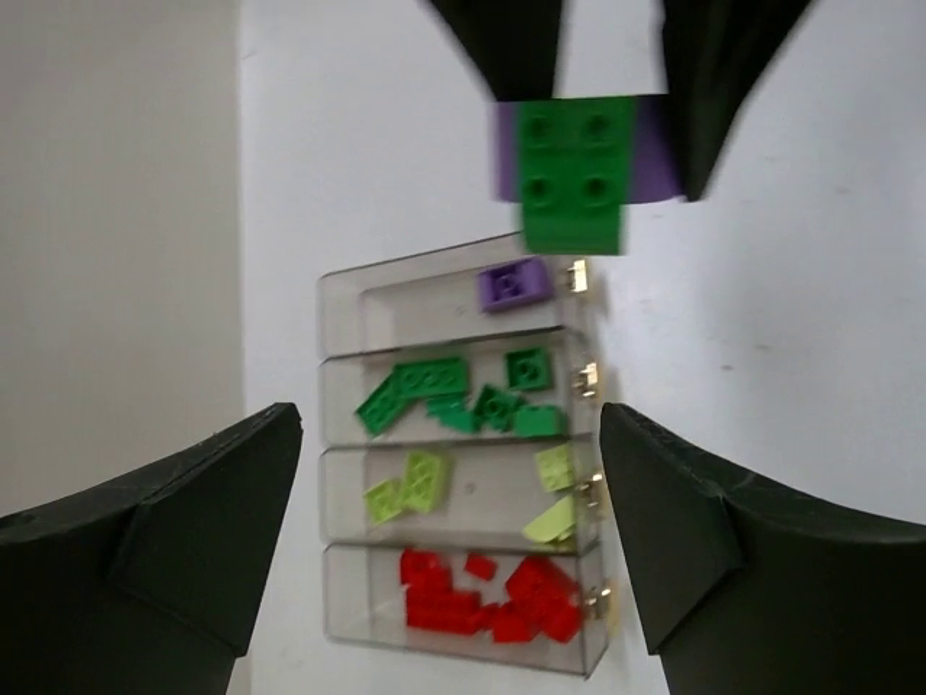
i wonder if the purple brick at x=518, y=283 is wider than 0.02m yes
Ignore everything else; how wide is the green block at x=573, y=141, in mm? approx. 31mm
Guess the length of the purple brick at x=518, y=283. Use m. approx. 0.059m
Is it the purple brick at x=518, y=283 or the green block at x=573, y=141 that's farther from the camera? the purple brick
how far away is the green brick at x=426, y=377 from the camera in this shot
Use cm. approx. 50.1cm
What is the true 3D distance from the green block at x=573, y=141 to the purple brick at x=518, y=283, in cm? approx. 31.6cm
